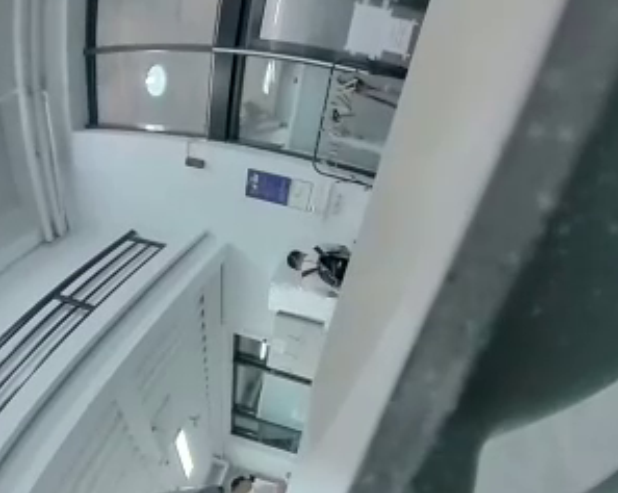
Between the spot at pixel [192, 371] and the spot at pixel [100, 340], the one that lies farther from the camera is the spot at pixel [192, 371].
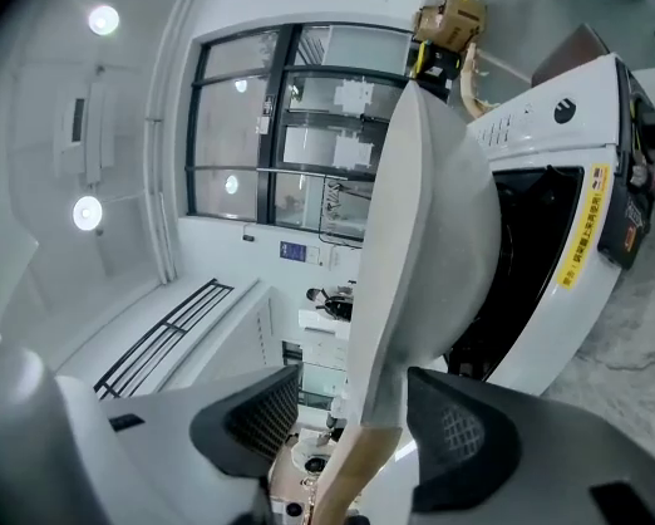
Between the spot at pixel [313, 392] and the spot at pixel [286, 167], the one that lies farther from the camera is the spot at pixel [313, 392].
